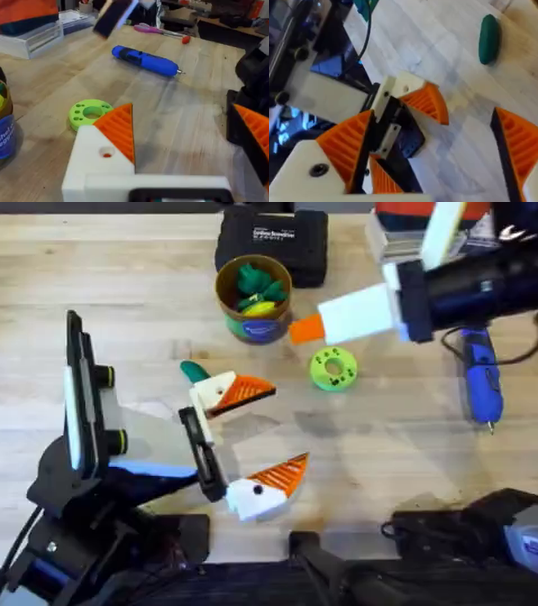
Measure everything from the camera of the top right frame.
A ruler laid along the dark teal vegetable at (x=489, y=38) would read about 87 millimeters.
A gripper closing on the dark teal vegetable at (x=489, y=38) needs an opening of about 39 millimeters.
